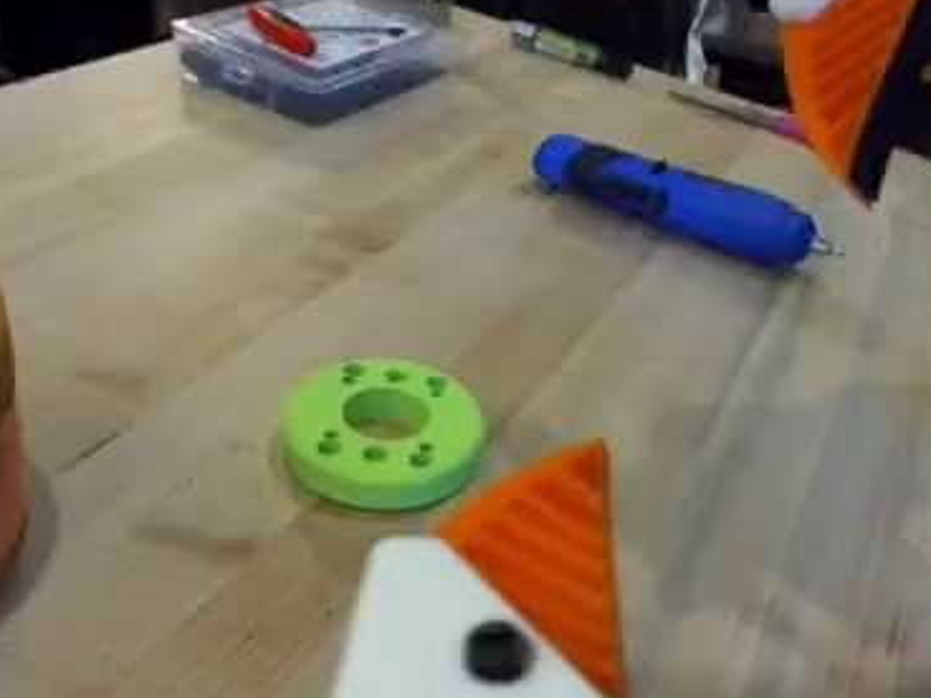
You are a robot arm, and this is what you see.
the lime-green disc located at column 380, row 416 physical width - 8.5 cm
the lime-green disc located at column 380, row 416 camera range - 42.5 cm
